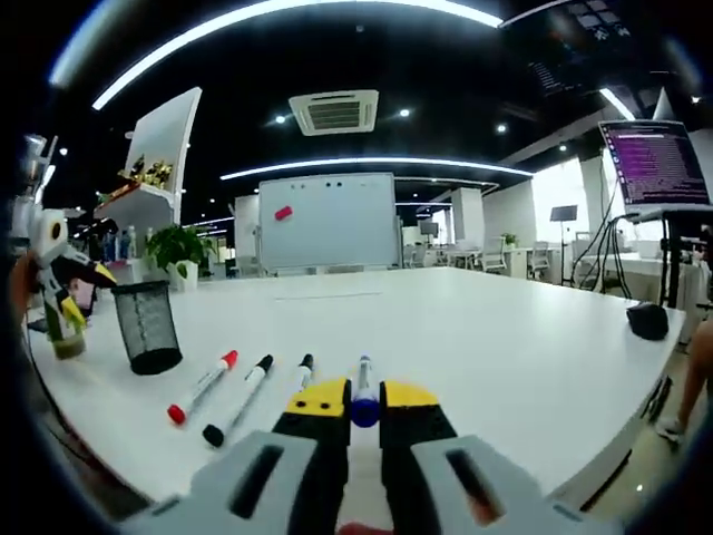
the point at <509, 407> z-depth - 4.8 inches
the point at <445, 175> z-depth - 216.5 inches
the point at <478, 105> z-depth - 102.7 inches
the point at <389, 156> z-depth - 166.3 inches
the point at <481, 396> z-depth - 5.7 inches
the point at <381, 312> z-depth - 16.6 inches
